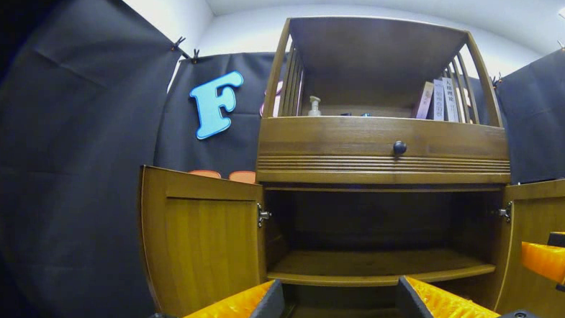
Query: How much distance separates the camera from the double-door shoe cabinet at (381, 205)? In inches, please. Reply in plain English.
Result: Looks like 27.0 in.
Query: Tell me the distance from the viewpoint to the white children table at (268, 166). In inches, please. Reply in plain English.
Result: No white children table in view, so I can't say.
